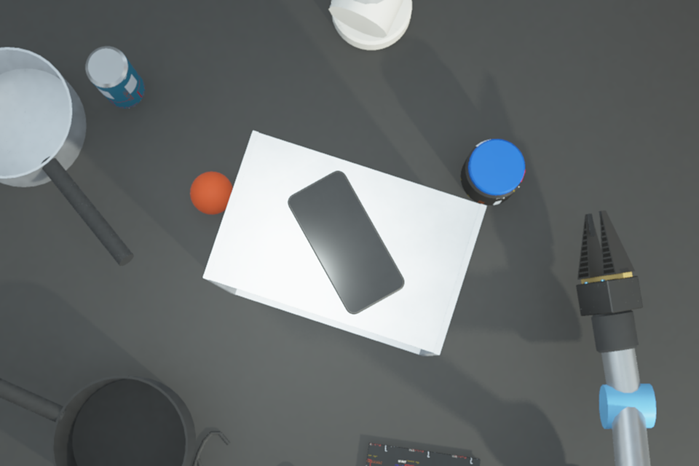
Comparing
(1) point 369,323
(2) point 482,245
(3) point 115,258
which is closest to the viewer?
(1) point 369,323

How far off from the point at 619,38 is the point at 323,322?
55.7cm

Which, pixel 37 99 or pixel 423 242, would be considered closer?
pixel 423 242

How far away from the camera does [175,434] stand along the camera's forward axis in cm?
160.7

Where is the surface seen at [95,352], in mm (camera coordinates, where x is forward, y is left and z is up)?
(1623, 337, -159)

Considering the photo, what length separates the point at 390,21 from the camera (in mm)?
1563

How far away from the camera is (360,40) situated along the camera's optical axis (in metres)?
1.631

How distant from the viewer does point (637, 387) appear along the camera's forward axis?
59.00 inches

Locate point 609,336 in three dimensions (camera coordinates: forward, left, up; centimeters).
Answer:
(149.6, -31.8, -12.6)

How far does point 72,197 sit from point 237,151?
0.236 m

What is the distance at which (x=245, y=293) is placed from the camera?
1624 millimetres

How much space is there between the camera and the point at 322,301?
1325 mm

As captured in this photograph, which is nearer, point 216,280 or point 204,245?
point 216,280

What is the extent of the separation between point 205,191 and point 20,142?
0.272 metres

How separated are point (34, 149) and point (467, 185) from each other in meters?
0.582

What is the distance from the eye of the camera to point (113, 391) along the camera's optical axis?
1.613 m

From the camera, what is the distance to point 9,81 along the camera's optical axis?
1.657 meters
